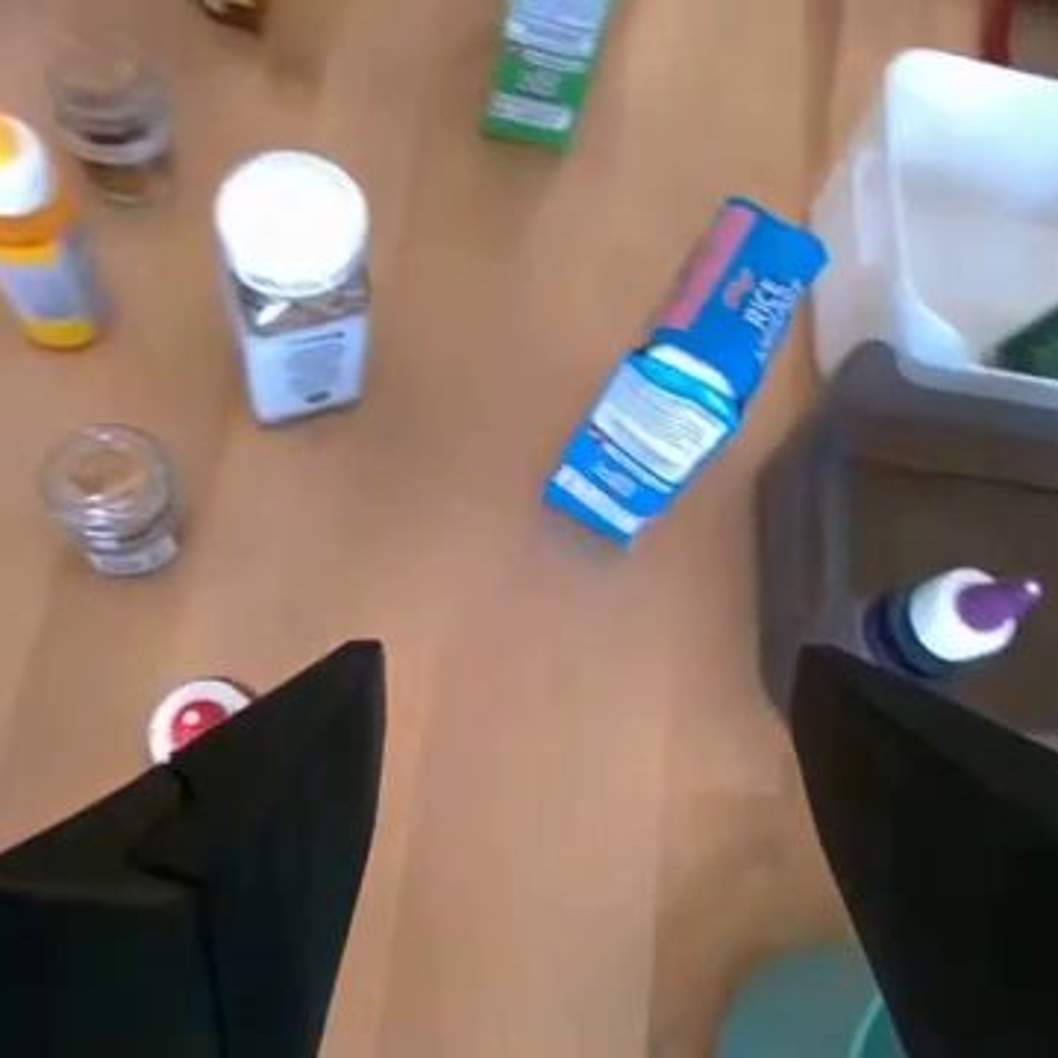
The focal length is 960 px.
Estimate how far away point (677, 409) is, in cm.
28.5
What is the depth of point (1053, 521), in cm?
43.5
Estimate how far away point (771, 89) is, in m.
0.49
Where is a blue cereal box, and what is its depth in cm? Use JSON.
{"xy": [662, 424], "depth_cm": 29.5}
